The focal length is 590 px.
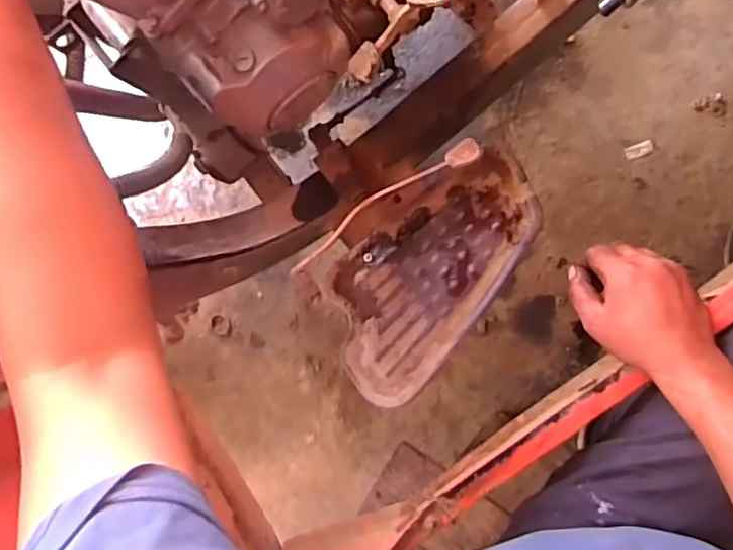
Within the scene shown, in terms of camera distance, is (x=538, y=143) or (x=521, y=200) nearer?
(x=521, y=200)

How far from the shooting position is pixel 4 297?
14.80 inches

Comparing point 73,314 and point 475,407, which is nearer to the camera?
point 73,314

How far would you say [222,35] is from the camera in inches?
21.89

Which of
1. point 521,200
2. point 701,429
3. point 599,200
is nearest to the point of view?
point 701,429

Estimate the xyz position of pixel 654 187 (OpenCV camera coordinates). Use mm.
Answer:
(471, -143, 921)

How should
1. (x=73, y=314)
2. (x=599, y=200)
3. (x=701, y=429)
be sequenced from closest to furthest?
1. (x=73, y=314)
2. (x=701, y=429)
3. (x=599, y=200)

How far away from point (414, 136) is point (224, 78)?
0.247m

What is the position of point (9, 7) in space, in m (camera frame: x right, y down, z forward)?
(-0.207, -0.156, 0.374)

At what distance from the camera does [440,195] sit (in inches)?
28.14

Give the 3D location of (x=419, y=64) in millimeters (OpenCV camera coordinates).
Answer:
(94, -364, 1022)

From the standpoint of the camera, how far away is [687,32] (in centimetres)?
91.6

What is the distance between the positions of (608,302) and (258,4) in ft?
1.281

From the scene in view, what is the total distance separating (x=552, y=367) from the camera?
0.969 metres

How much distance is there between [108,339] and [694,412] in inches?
16.57

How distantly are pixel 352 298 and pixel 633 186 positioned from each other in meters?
0.520

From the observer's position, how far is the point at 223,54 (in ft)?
1.840

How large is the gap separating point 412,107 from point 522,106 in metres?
0.336

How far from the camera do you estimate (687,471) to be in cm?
48.1

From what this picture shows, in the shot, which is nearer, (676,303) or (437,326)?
(676,303)

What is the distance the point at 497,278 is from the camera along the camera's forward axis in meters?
0.683

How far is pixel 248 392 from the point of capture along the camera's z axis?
1.095m

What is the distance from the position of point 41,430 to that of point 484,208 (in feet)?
1.645
